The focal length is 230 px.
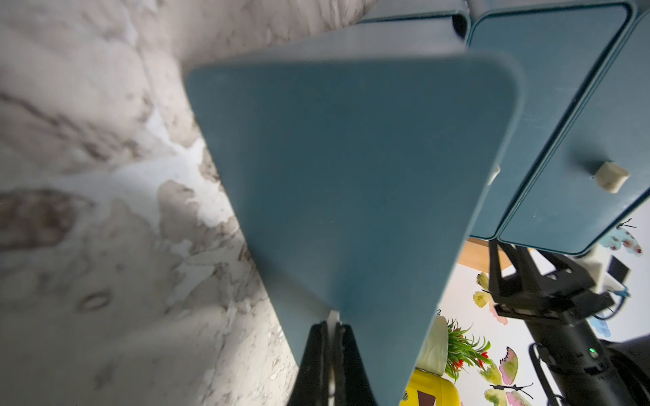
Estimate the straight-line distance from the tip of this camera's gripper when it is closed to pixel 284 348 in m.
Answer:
0.057

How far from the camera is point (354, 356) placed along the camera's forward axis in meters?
0.076

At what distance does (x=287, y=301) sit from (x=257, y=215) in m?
0.047

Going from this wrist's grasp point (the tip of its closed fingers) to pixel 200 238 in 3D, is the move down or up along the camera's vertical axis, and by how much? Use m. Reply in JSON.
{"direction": "up", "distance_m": 0.042}

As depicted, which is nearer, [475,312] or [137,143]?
[137,143]

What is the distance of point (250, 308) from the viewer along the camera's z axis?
0.318ft

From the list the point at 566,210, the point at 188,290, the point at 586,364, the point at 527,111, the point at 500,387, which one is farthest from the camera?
the point at 500,387

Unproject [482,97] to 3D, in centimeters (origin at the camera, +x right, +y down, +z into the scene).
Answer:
(2.7, -1.8, 3.9)

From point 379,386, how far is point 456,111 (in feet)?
0.441

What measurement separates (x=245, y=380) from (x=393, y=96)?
119 mm

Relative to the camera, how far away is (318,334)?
86 mm

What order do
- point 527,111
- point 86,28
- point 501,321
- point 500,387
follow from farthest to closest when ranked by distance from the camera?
1. point 501,321
2. point 500,387
3. point 527,111
4. point 86,28

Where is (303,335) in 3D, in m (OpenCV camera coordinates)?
(-0.012, 0.063, 0.119)

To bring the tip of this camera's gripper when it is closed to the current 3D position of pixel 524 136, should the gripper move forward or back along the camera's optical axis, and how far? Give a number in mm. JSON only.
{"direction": "forward", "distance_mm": 65}

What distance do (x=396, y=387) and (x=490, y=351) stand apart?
621 mm

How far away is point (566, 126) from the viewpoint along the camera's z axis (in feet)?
0.486

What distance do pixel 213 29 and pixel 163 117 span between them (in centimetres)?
2.7

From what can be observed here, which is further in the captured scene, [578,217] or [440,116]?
[578,217]

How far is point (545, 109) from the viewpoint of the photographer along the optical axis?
0.478 ft

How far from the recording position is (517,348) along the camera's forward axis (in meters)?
0.546

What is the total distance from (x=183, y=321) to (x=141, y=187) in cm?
3.8

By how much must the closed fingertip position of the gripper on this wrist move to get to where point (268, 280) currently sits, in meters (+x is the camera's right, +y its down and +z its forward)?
(-0.025, -0.021, 0.003)

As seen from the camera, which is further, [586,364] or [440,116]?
[586,364]

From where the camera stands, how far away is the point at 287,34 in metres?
0.093

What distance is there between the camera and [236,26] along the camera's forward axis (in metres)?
0.068

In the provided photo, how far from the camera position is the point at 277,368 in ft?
0.428

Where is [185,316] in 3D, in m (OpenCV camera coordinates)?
(-0.041, 0.030, 0.066)
